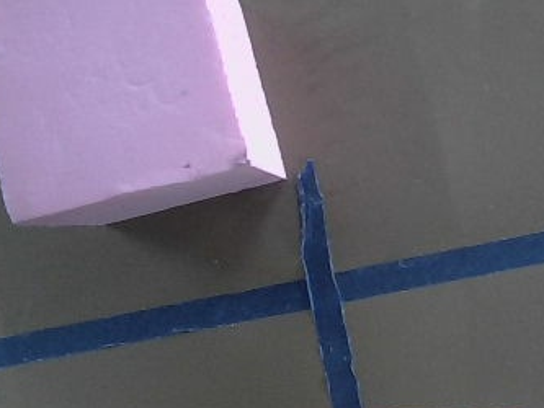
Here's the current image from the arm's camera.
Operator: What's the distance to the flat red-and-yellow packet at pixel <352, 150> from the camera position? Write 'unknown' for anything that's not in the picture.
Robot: unknown
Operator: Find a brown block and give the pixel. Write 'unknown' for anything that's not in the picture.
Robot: unknown
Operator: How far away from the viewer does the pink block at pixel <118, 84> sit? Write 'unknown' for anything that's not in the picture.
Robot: around 19.1 centimeters
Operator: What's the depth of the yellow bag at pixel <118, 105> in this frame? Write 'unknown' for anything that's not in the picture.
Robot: unknown
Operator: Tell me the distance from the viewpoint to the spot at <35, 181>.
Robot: around 19.3 centimeters
